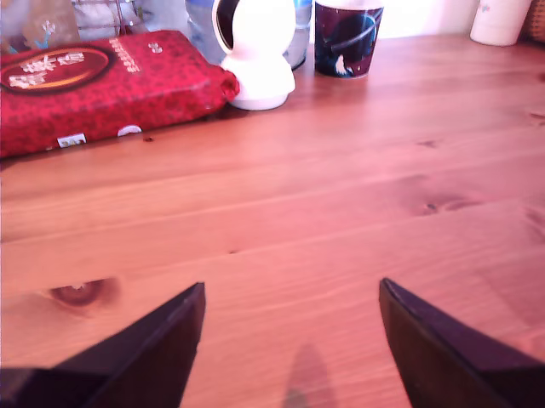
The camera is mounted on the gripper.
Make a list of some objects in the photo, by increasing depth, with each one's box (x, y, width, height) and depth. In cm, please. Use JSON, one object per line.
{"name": "red vacuum-sealed food package", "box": [0, 31, 238, 126], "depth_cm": 32.2}
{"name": "dark blue paper cup", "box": [314, 0, 69, 77], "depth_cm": 43.7}
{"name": "clear blue plastic bottle", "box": [186, 0, 127, 69], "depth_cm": 44.1}
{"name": "white cylindrical container", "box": [470, 0, 61, 46], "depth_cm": 57.8}

